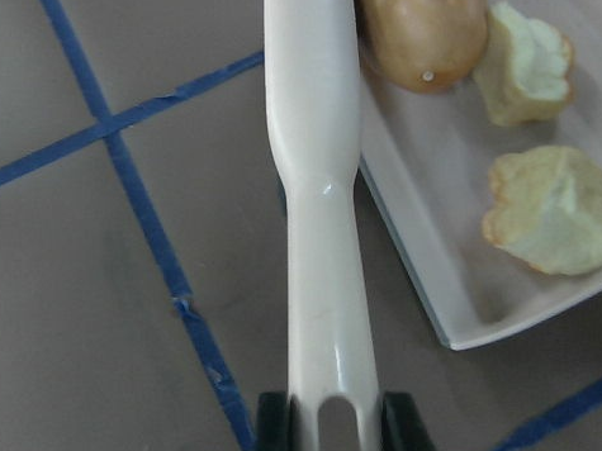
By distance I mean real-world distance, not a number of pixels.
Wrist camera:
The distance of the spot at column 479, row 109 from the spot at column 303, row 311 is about 20 cm.
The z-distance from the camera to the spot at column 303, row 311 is 17 cm.
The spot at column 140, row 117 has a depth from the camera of 32 cm.
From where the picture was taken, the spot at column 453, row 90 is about 32 cm away.
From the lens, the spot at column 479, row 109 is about 32 cm away.
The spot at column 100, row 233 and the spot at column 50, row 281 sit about 3 cm from each other.
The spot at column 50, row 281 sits 29 cm from the camera.
